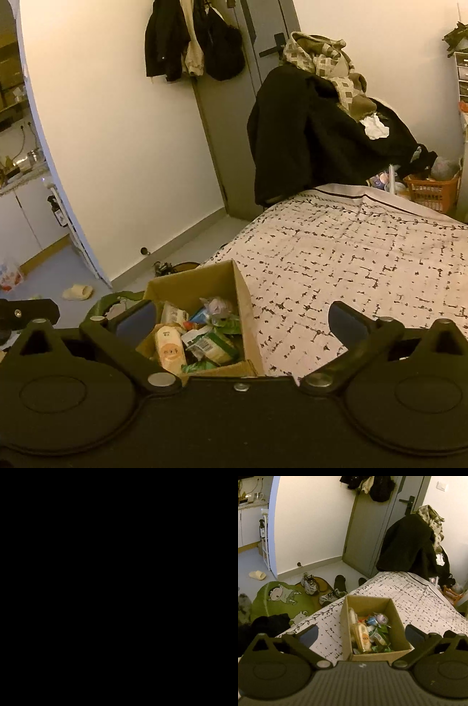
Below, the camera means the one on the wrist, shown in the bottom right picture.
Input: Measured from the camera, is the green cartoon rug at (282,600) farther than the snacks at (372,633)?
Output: Yes.
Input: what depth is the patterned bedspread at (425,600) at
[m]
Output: 0.604 metres or so.
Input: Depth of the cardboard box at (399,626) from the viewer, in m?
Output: I'd estimate 0.363 metres.
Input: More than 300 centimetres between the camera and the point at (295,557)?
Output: No.
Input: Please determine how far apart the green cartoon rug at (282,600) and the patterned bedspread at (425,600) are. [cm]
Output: I'd say 108.0 centimetres.
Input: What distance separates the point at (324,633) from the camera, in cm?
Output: It's about 39.1 centimetres away.
